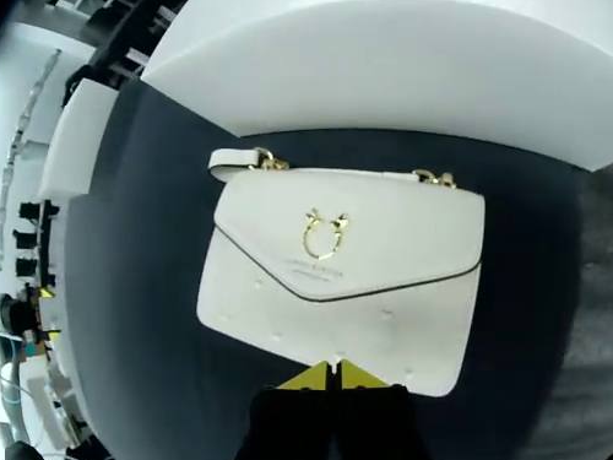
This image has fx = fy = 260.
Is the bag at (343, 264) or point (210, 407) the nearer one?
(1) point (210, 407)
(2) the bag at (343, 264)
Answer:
(2) the bag at (343, 264)
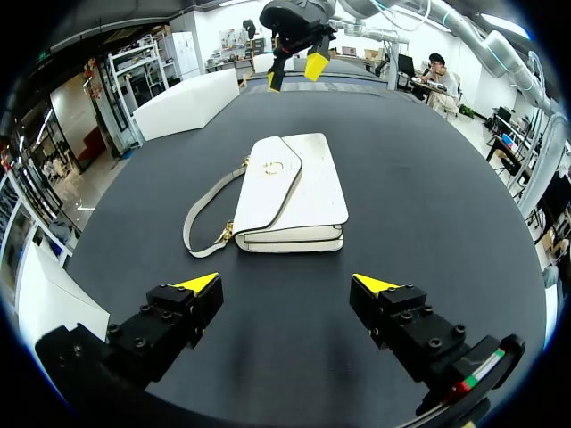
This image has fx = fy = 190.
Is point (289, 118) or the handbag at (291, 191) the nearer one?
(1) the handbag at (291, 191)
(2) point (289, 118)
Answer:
(1) the handbag at (291, 191)
